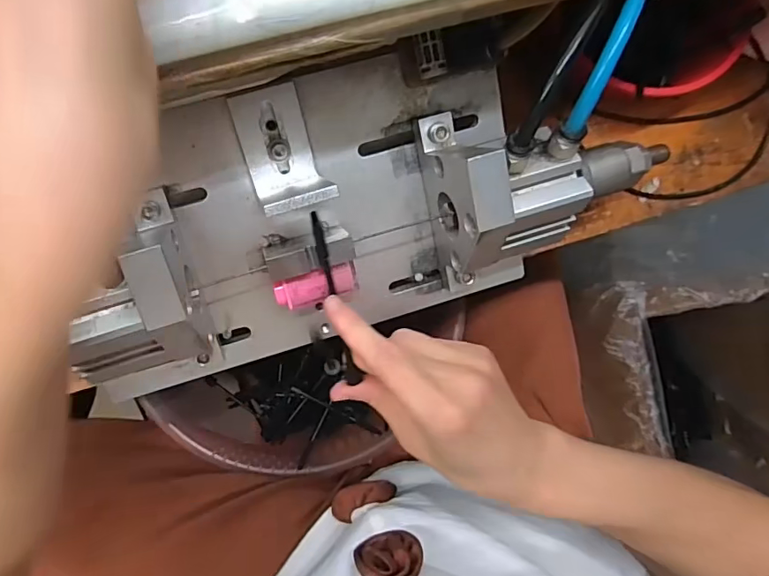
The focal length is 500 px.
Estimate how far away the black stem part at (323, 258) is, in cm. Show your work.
Edge pixels: (313, 211), (331, 296)
Actual size ~ 4.7 cm
Size in pixels = sqrt((331 - 313)**2 + (296 - 211)**2) = 87 px
Depth = focal length * actual size / size in pixels = 500 * 4.7 / 87 = 27.0 cm
